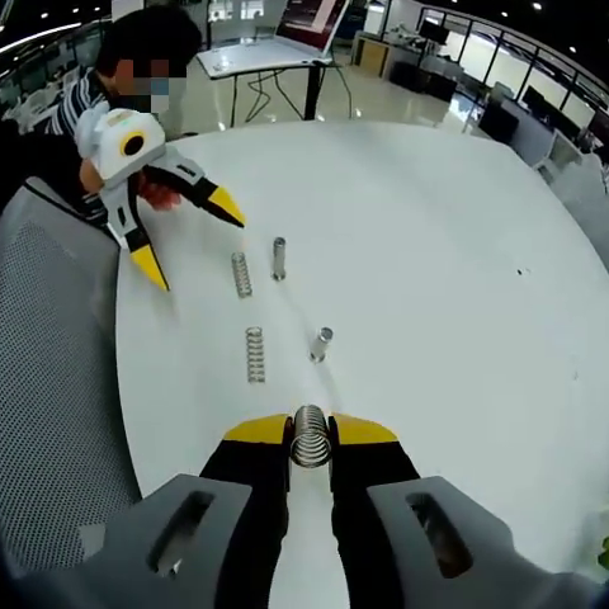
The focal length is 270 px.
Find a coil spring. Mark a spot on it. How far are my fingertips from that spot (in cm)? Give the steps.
Where the fingertips would meet: at (308, 424), depth: about 12.5 cm
Coil spring: at (255, 348), depth: about 25.8 cm
Forward = object depth - fingertip depth = 25.8 - 12.5 = 13.3 cm
Right of the fingertips: about -4.7 cm
Down from the fingertips: about -1.6 cm
Distance = sqrt(forward^2 + right^2 + down^2) = sqrt(13.3^2 + (-4.7)^2 + (-1.6)^2) = 14.2 cm
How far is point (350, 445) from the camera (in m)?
0.079
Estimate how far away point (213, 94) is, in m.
2.164
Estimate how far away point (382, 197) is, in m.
0.392
